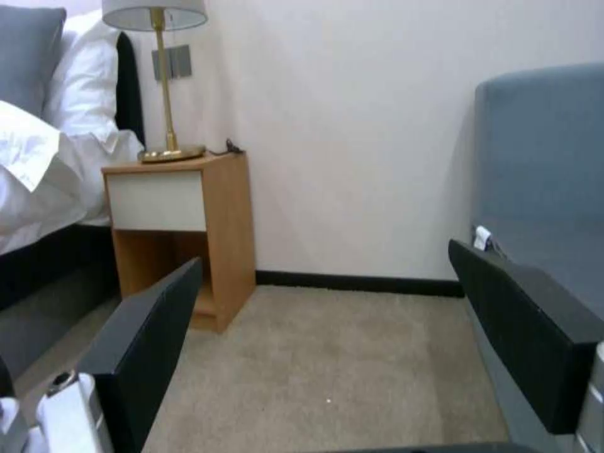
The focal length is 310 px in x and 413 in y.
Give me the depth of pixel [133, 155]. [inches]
49.4 inches from the camera.

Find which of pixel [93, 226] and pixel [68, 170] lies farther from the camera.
That's pixel [93, 226].

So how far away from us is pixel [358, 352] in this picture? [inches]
About 35.8 inches from the camera.

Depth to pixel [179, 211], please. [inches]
38.5 inches or so.

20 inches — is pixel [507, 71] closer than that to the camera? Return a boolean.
false

